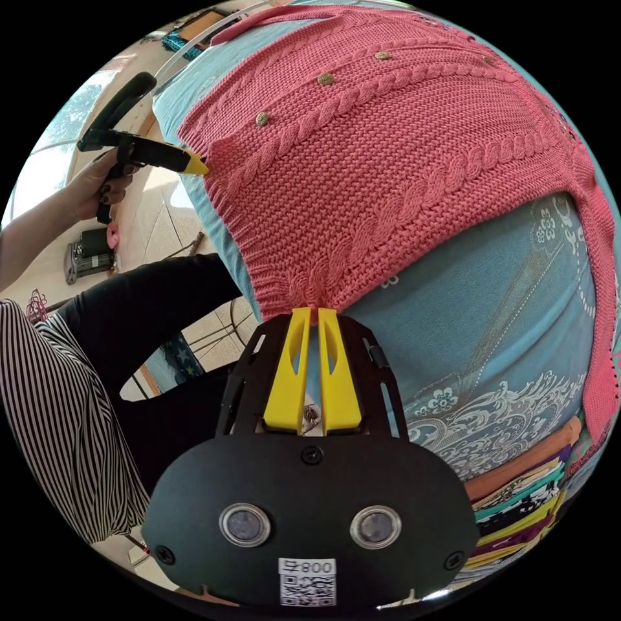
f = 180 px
| the spot at 457,286 z-depth | 6 inches |
| the spot at 457,286 distance from the spot at 415,311 | 2 inches |
| the spot at 244,283 depth value | 8 inches |
